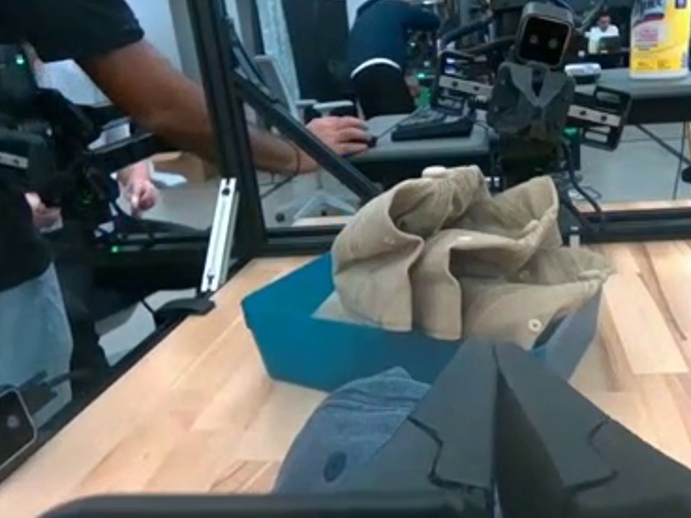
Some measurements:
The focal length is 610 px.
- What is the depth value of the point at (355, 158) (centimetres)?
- Around 115.4 centimeters
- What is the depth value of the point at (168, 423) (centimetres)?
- Around 47.8 centimeters
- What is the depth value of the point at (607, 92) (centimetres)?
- Around 52.8 centimeters
